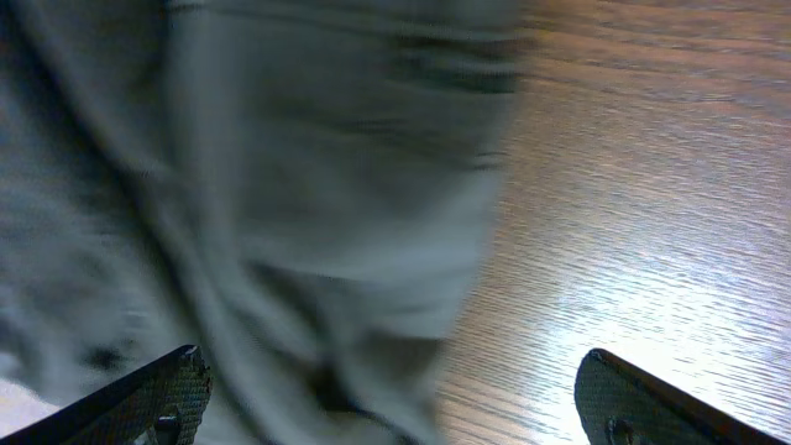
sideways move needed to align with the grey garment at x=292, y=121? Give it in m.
Left: 0.040 metres.
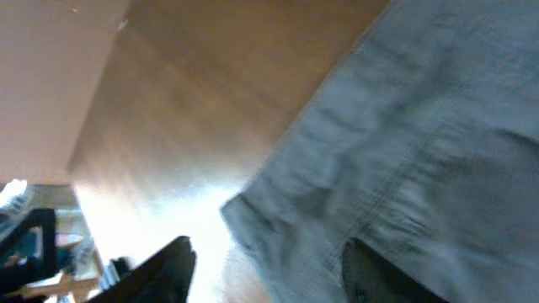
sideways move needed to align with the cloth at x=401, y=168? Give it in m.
Right: 0.107 metres.
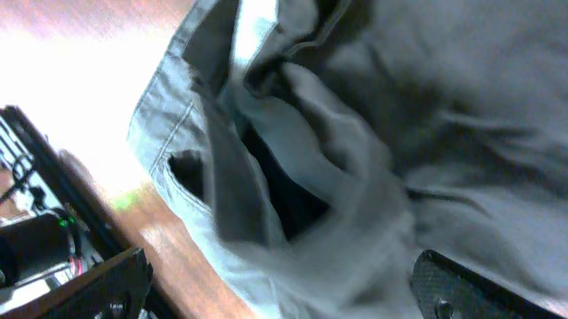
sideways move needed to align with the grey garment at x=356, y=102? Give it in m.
Right: 0.050 metres.
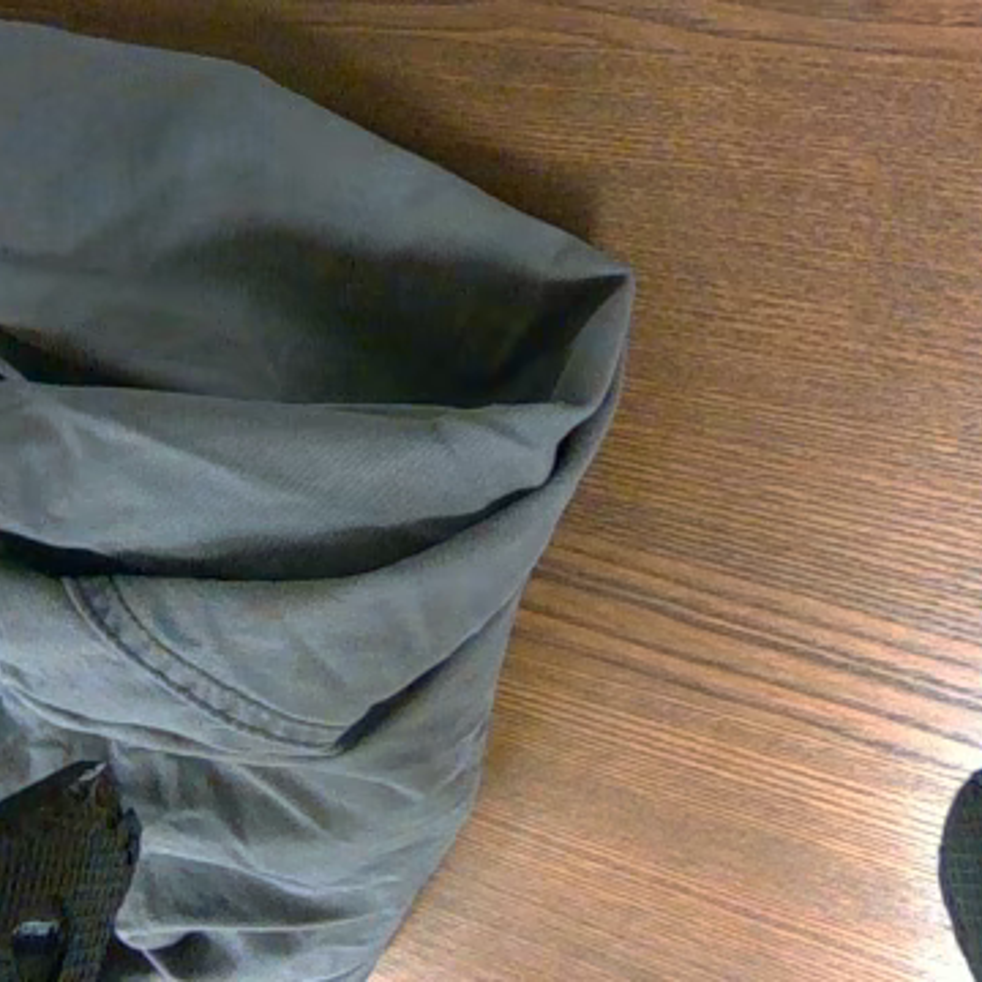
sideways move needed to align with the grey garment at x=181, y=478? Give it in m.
Left: 0.072 metres.
